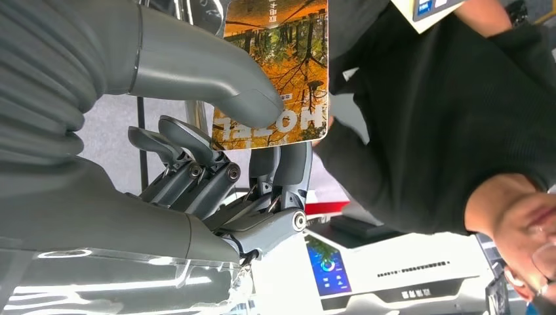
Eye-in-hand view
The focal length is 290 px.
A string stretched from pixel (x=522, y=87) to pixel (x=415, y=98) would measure 0.13m.
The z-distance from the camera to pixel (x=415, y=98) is 0.46m.
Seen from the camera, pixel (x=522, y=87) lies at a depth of 0.40m.
